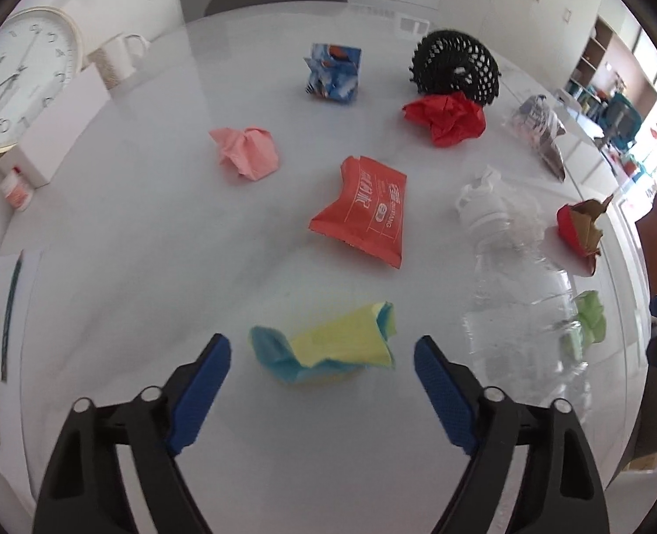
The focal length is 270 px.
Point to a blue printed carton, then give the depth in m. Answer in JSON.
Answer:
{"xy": [332, 74], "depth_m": 0.218}

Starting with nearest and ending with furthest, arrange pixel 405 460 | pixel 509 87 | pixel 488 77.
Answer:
pixel 405 460 < pixel 488 77 < pixel 509 87

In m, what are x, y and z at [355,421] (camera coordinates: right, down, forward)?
(0.015, 0.080, 0.124)

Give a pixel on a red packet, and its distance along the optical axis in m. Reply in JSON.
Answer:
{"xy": [360, 209], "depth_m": 0.150}

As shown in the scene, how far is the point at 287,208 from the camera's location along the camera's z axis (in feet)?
0.575

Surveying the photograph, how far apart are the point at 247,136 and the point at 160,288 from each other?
0.408ft

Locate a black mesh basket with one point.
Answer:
(454,67)

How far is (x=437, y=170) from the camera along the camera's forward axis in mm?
199

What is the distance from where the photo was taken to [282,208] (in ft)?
0.576

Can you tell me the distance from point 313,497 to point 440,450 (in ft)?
0.244

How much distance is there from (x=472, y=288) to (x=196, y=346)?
6.83 inches

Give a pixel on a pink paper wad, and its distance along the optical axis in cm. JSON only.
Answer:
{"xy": [246, 153], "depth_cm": 17.6}

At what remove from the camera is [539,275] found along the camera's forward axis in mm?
165

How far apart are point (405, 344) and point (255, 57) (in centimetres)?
40.2

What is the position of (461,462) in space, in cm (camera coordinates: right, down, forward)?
(7.9, 11.3, 11.2)

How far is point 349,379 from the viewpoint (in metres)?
0.133

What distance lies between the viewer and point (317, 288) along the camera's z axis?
6.04 inches

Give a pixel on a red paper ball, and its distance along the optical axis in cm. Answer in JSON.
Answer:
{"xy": [446, 117], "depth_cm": 19.1}

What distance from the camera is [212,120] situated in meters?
0.219

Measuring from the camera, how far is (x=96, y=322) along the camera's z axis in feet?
0.439

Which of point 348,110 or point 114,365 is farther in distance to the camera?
point 348,110

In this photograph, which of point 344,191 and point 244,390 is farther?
point 344,191
